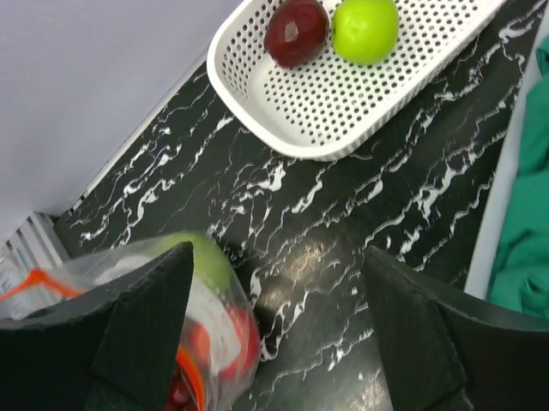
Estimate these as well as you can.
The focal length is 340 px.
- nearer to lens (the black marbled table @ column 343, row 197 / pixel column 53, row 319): Pixel column 53, row 319
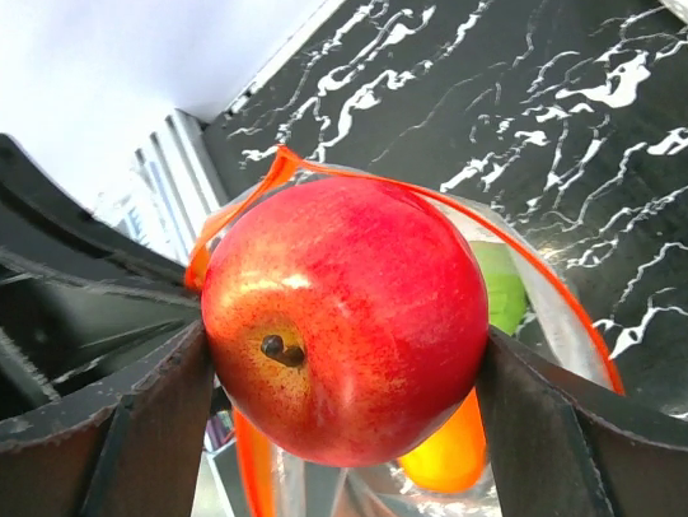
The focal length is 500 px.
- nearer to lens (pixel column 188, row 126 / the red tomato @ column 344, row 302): The red tomato @ column 344, row 302
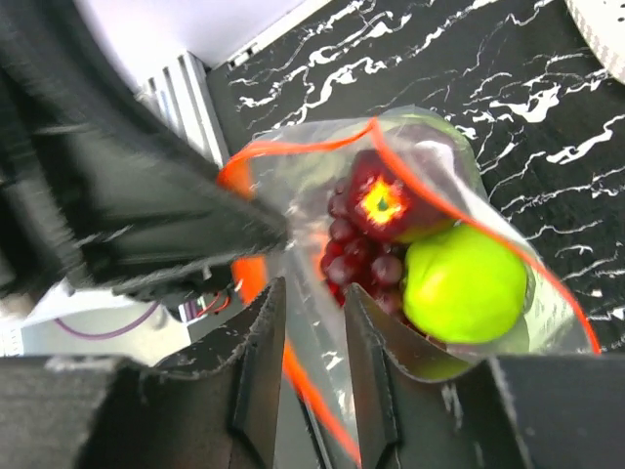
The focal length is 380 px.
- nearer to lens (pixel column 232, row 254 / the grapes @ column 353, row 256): Pixel column 232, row 254
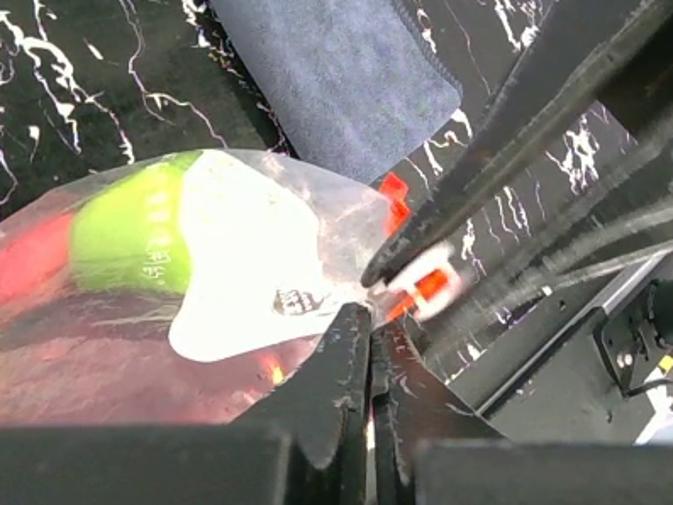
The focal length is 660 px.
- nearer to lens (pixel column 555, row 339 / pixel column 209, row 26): Pixel column 209, row 26
